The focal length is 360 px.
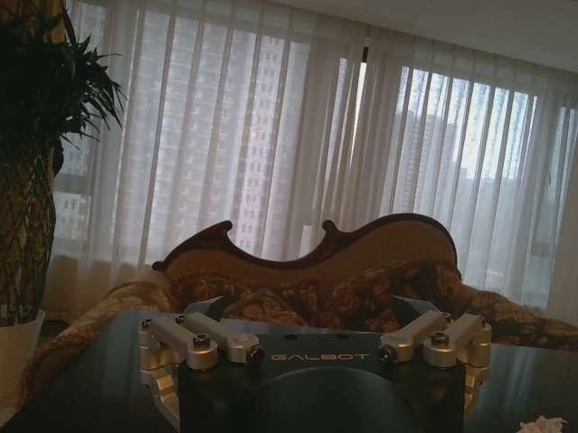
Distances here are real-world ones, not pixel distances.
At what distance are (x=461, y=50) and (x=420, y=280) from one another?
1.936 metres

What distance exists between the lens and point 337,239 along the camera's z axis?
1.980 m

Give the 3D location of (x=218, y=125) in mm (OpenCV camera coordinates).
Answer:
(-475, -616, 2407)

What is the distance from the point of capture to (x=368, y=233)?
6.513 ft

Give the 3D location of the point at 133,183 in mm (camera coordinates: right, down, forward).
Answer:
(-1027, -215, 2348)

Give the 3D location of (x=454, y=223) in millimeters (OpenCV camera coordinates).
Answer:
(1274, 55, 2727)

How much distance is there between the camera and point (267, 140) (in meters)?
2.465

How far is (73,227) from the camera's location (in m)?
2.326

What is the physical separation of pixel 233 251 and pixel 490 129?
2.218 metres

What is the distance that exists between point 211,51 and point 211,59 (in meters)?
0.047

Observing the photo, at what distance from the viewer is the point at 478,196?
9.009 feet

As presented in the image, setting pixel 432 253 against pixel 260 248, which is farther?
pixel 260 248

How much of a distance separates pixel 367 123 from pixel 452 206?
36.18 inches

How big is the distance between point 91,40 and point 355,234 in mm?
2038

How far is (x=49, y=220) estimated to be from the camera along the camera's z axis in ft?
5.355

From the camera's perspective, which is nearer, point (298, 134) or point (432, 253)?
point (432, 253)

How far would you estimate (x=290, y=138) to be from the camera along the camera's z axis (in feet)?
8.171

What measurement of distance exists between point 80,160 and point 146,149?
42.8cm

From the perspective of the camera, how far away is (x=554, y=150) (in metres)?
2.841

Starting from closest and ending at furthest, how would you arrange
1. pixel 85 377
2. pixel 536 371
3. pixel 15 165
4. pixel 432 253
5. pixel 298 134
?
1. pixel 85 377
2. pixel 536 371
3. pixel 15 165
4. pixel 432 253
5. pixel 298 134

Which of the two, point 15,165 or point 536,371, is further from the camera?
point 15,165

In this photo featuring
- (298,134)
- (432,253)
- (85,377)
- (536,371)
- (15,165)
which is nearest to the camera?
(85,377)

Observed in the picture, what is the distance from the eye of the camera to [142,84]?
2.326 m
